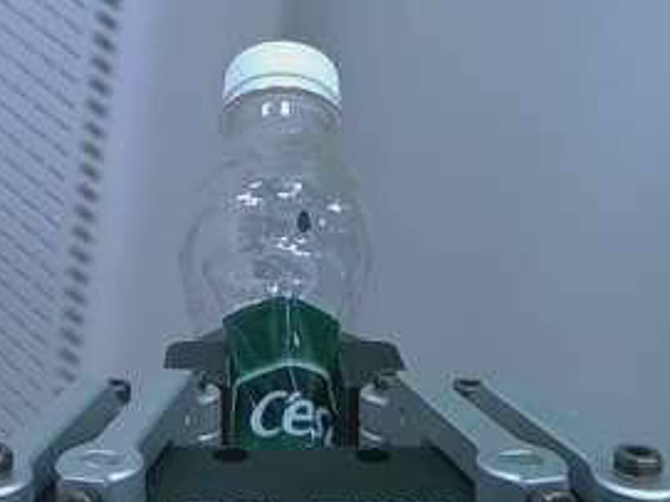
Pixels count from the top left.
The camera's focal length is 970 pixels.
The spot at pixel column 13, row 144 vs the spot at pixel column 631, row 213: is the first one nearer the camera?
yes
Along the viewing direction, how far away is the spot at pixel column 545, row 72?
103.4 cm
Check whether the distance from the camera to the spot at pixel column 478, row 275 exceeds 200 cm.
no
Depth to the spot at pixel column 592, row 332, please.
106.9 cm
